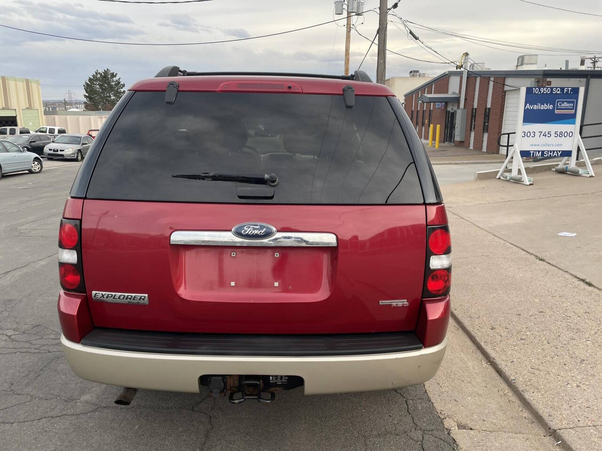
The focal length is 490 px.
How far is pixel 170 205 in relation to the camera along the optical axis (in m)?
2.36

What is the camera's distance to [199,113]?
8.43ft

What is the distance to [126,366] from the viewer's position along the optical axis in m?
2.37

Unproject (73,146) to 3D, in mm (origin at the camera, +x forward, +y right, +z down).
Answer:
(28672, -13440, -4646)

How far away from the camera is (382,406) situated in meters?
3.27

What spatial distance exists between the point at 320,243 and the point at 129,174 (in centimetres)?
102

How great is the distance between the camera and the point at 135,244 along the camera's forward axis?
2367 millimetres

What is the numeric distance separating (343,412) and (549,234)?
5.56m

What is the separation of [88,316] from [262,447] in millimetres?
1235

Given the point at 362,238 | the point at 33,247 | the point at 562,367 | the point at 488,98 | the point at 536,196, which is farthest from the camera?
the point at 488,98

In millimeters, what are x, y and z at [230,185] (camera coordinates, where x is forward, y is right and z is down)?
(2393, -346, -196)

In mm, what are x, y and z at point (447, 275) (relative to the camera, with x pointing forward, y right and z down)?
(2539, 763, 259)

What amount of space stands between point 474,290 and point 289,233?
3477mm

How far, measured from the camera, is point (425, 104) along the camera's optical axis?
41188mm

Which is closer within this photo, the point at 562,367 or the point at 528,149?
the point at 562,367

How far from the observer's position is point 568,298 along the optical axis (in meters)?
4.79

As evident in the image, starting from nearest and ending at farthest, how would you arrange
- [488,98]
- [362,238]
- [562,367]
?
1. [362,238]
2. [562,367]
3. [488,98]

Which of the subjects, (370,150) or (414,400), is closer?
(370,150)

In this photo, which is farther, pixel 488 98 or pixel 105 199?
pixel 488 98

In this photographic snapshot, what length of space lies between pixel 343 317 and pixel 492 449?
1.26 meters

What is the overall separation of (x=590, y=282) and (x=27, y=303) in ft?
19.6

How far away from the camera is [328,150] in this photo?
2.51 metres

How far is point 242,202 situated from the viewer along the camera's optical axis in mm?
2350
